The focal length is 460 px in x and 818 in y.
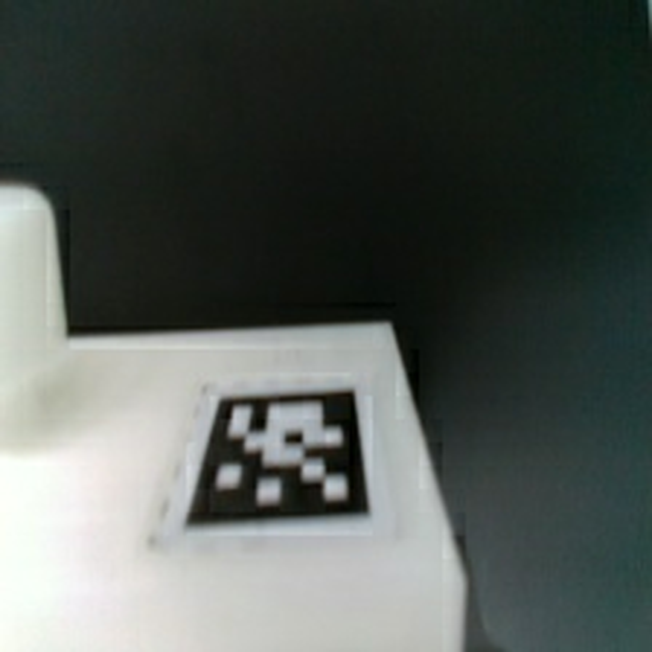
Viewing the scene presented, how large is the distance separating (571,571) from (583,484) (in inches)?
0.48

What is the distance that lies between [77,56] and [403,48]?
0.058 metres

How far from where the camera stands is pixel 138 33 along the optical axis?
0.081 meters

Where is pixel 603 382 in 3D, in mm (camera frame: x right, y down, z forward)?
(59, 8, 100)

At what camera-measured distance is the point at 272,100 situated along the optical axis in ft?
0.279

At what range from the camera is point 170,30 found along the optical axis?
0.269ft

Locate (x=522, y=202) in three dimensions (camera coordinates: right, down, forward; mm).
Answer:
(38, -13, 92)

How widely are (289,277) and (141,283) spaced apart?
0.028 meters

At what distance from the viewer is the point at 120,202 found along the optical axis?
8.6 centimetres

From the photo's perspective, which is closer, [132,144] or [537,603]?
[132,144]

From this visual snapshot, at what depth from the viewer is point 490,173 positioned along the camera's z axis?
0.091m

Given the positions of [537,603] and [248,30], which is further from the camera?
[537,603]

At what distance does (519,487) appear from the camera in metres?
0.102

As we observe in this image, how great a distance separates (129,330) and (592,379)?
9.6cm

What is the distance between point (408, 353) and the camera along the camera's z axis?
0.095m

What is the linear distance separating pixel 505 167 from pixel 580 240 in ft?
0.062

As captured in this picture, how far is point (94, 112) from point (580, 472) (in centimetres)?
10.7

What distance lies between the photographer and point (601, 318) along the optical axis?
0.097 metres

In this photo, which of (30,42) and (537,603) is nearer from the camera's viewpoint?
(30,42)

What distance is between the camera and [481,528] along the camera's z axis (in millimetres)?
102

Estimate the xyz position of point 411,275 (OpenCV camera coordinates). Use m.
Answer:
(0.016, -0.005, 0.092)
